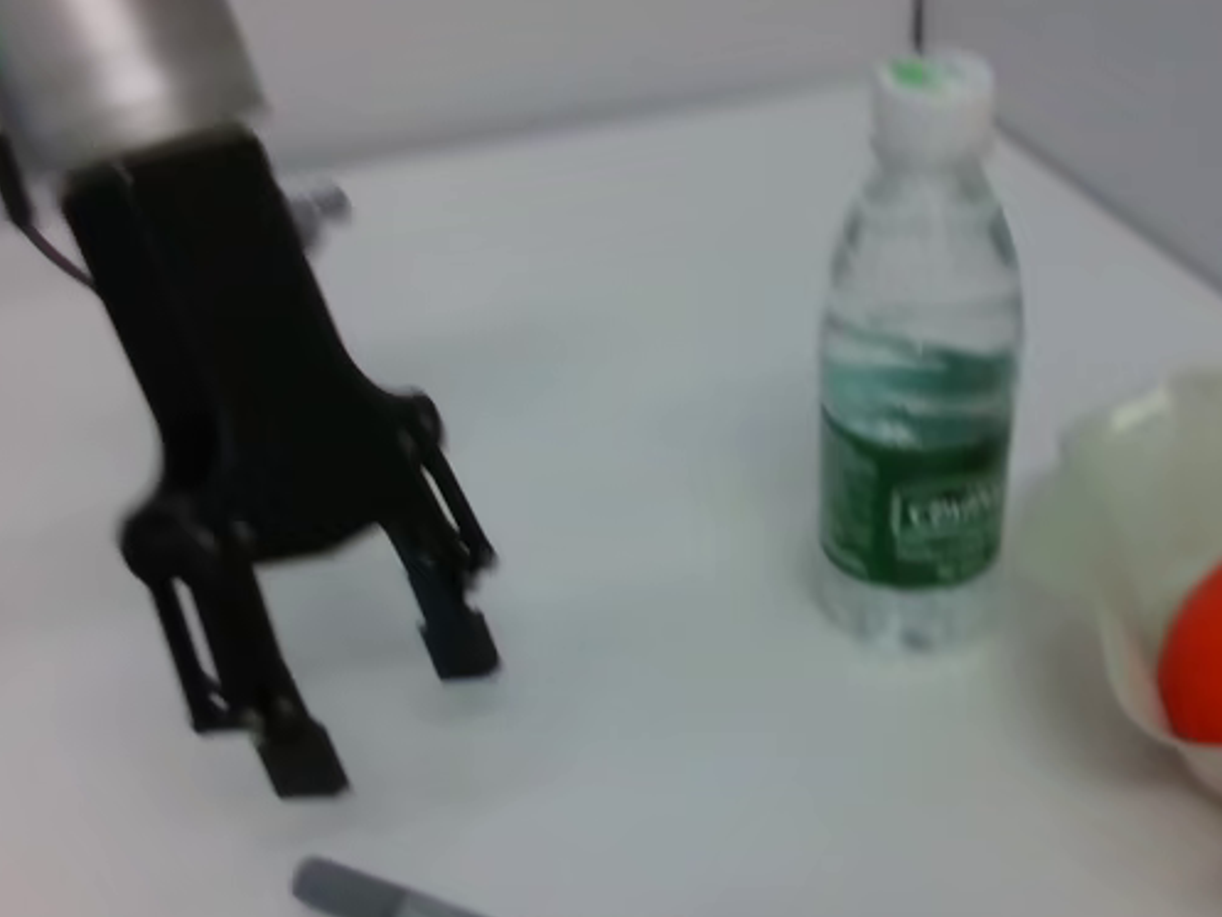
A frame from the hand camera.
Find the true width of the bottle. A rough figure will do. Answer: 6 cm
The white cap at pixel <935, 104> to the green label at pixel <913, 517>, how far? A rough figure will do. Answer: 12 cm
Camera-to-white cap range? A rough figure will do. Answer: 38 cm
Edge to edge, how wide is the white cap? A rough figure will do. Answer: 3 cm
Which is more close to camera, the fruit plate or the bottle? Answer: the bottle
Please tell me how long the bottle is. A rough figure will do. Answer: 18 cm
